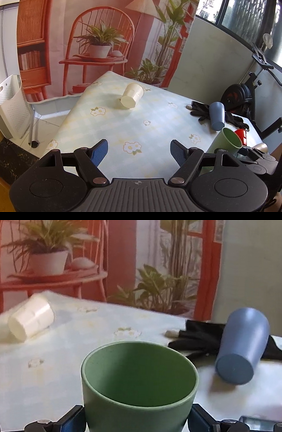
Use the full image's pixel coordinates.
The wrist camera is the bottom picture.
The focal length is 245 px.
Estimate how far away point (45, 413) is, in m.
0.256
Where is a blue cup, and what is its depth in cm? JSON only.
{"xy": [243, 349], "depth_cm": 28.3}
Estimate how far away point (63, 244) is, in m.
0.773
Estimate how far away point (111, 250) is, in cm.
84.0
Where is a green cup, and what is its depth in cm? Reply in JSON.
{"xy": [140, 411], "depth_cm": 10.0}
